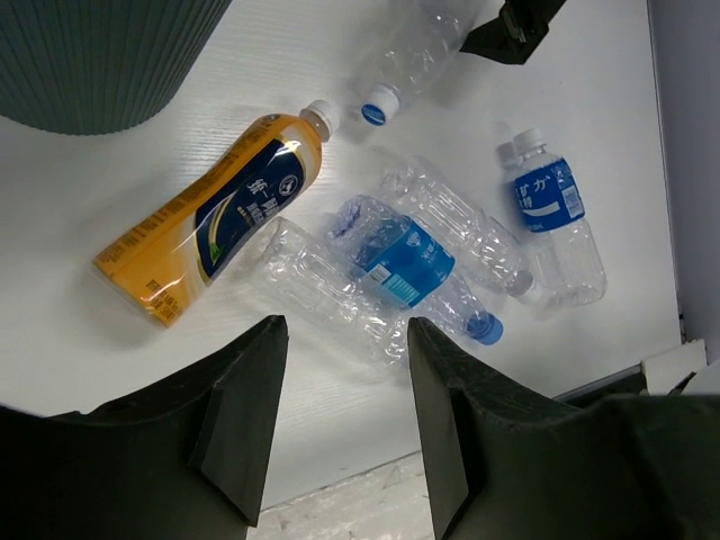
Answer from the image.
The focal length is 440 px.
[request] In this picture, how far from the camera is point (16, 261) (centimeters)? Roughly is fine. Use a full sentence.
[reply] The distance from the camera to point (16, 261) comes out to 28 cm.
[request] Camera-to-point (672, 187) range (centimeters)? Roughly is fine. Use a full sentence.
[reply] Seen from the camera, point (672, 187) lies at a depth of 75 cm.
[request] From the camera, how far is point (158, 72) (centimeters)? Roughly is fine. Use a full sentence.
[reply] From where the picture was taken, point (158, 72) is about 23 cm away.
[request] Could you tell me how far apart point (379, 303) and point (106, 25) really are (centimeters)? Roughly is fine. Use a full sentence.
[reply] The estimated distance from point (106, 25) to point (379, 303) is 29 cm.
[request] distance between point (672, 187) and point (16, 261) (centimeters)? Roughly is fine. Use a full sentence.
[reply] From point (672, 187) to point (16, 261) it is 90 cm.
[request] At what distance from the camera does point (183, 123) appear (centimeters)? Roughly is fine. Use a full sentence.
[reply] From the lens, point (183, 123) is about 34 cm away.
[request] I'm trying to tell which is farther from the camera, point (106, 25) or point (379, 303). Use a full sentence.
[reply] Between point (106, 25) and point (379, 303), the one lying at greater depth is point (379, 303).
